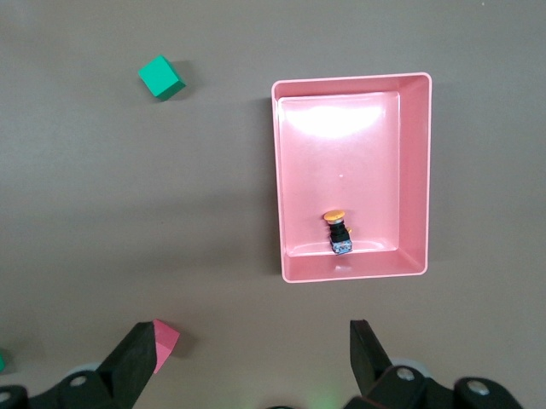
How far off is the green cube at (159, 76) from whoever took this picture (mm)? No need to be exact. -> About 527 millimetres.
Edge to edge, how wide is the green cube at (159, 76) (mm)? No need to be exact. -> About 51 millimetres.
